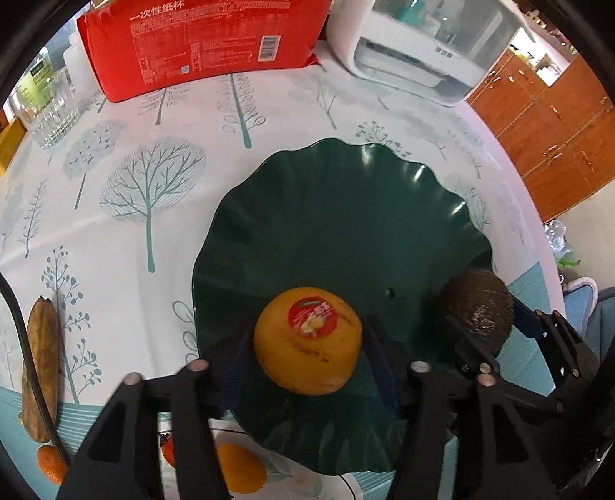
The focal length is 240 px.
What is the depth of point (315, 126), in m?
0.21
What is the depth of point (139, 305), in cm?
12.6
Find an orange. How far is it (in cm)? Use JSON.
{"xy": [307, 340], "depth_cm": 8.7}
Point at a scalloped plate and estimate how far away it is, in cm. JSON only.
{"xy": [334, 215], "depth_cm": 16.5}
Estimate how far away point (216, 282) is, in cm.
12.1
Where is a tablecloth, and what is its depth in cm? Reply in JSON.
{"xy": [127, 185], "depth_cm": 14.7}
